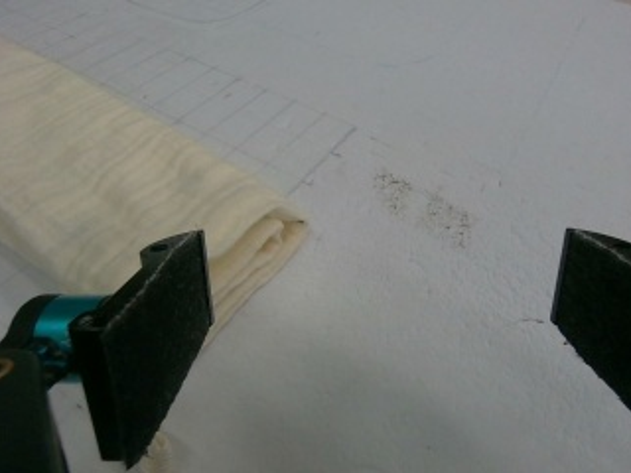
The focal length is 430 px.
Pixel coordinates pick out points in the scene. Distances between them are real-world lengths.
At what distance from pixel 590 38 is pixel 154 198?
302 millimetres

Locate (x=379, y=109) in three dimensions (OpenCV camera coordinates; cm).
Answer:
(3.5, -6.9, 23.0)

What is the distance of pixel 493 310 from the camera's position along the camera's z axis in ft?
0.504

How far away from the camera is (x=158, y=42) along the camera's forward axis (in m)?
0.272

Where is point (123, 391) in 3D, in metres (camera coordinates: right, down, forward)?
(-0.029, 0.024, 0.067)

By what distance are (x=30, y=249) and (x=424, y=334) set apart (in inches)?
5.67

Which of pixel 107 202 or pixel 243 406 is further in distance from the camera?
pixel 107 202

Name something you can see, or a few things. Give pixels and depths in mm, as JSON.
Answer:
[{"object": "cloth", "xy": [68, 166], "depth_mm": 177}]

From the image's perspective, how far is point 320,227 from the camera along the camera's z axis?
0.584ft

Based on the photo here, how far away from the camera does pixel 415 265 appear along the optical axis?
0.166 metres

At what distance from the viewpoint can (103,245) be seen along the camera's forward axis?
0.499 ft

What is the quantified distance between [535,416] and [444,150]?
0.126 m

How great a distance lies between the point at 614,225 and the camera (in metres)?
0.179

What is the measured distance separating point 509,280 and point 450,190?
0.166ft

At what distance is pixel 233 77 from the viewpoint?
0.248 meters

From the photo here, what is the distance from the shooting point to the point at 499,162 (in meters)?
0.203

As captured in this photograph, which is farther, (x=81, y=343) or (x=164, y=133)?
(x=164, y=133)

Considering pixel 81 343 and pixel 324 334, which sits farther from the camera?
pixel 324 334
